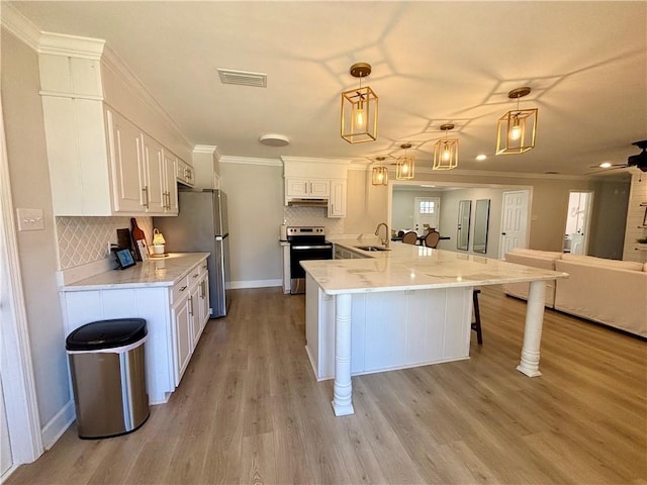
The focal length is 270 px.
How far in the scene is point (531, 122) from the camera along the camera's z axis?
306cm

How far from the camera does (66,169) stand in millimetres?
1614

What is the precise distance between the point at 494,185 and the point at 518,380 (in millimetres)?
5147

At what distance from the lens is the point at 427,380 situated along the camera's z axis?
2.20 m

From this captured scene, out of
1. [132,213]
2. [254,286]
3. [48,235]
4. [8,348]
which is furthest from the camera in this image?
[254,286]

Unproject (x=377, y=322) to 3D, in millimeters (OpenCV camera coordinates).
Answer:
(459, 683, 2277)

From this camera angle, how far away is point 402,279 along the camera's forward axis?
6.07 ft

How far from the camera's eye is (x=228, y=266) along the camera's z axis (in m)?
4.35

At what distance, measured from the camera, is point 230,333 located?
302 cm

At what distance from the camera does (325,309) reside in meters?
2.13

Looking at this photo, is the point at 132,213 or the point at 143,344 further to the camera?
the point at 132,213

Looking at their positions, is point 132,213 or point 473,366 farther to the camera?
point 473,366

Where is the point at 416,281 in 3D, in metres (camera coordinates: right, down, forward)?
(0.62, 0.26, 1.80)

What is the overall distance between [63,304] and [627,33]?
3.70 meters

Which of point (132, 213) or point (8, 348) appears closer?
point (8, 348)

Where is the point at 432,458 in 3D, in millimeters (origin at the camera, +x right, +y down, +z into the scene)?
(597, 1185, 1472)

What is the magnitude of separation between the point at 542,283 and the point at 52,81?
3.65 meters

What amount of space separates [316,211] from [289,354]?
3045 mm

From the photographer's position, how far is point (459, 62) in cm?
179

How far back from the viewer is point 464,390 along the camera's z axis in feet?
6.76

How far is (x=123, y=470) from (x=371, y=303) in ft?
5.89

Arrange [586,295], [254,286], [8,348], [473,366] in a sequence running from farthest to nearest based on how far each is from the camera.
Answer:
[254,286], [586,295], [473,366], [8,348]

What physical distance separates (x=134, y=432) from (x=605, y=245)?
10.3 metres
